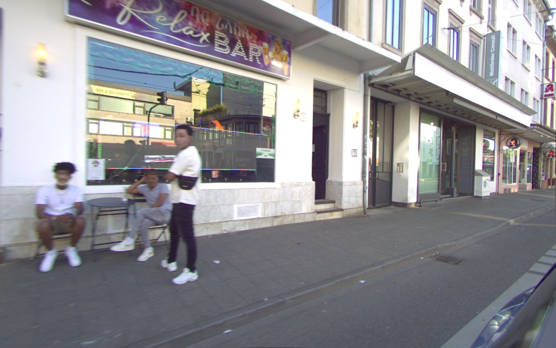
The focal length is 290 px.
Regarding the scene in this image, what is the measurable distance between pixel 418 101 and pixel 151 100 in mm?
9313

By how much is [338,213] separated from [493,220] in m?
4.91

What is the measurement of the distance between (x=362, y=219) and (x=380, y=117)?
4.87 metres

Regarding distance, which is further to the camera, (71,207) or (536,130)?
(536,130)

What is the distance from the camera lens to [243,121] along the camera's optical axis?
332 inches

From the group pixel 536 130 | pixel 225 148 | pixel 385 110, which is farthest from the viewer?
pixel 536 130

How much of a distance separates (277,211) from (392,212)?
4315mm

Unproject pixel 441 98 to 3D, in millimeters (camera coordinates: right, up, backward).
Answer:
(6196, 2556, -10648)

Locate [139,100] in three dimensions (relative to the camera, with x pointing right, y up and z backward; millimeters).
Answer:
(-4605, 2300, -9797)

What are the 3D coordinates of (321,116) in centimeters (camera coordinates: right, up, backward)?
(132, 146, -797)

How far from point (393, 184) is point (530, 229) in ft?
12.5

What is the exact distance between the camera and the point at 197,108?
11.1 m

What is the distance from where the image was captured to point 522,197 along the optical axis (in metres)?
14.4

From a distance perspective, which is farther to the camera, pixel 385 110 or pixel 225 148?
pixel 385 110

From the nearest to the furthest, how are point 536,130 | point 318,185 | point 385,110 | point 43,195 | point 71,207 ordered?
point 43,195
point 71,207
point 318,185
point 385,110
point 536,130

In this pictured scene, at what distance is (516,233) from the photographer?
7271mm

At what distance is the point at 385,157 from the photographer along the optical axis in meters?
10.7

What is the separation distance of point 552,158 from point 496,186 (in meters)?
15.6

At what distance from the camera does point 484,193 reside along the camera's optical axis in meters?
13.6

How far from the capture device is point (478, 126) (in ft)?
45.1

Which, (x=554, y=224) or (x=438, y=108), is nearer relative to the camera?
(x=554, y=224)

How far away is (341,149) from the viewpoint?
7.86m

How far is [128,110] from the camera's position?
960cm
